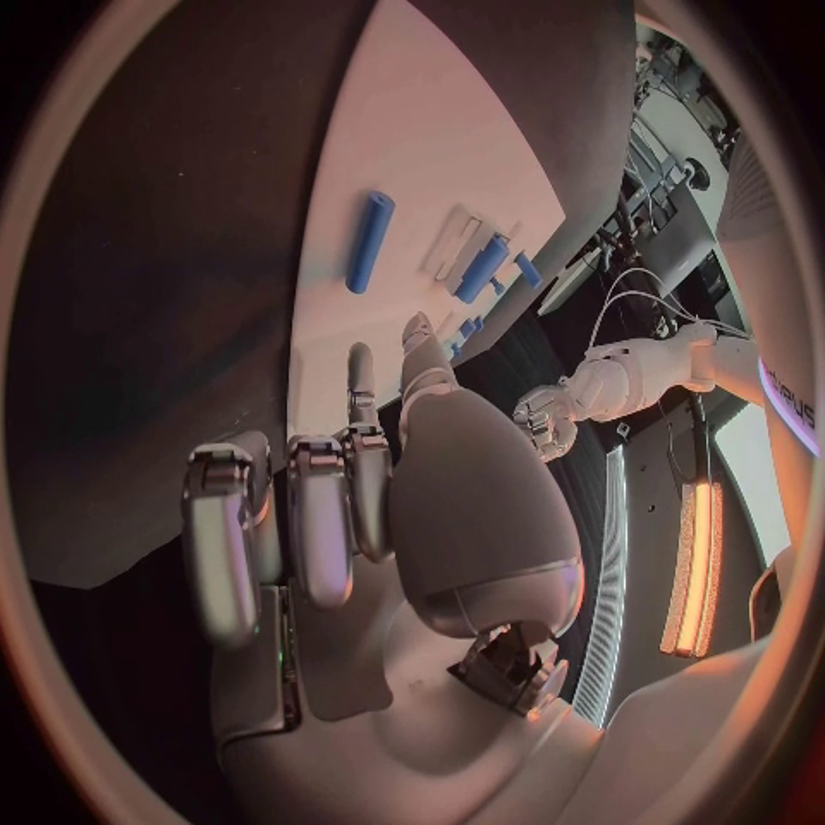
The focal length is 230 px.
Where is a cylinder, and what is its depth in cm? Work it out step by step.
Pixel: (370, 241)
Edges: (349, 291), (383, 194)
Apparent size = √((383 - 349)² + (291 - 194)²) = 103 px
Physical size ≈ 5.0 cm
Distance from the camera = focal length · physical size / apparent size = 230 · 5.0 / 103 = 11.2 cm
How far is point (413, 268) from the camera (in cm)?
17.6
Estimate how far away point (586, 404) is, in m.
0.314
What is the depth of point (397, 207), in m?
0.118
